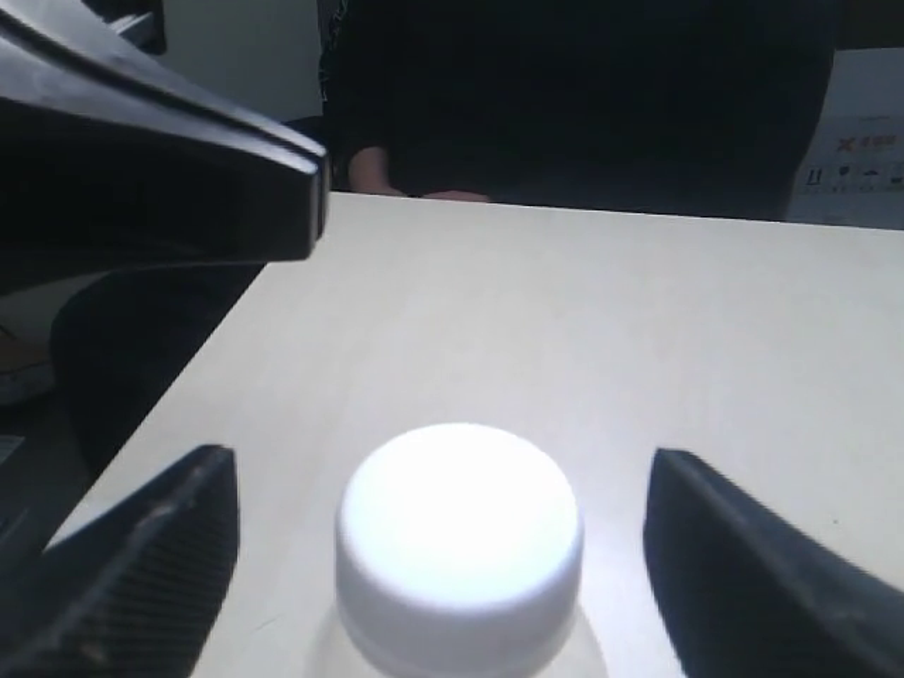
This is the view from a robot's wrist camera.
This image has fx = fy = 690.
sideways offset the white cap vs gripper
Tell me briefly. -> Best guess: 0.2 cm right.
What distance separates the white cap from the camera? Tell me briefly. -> I'd say 10.4 cm.
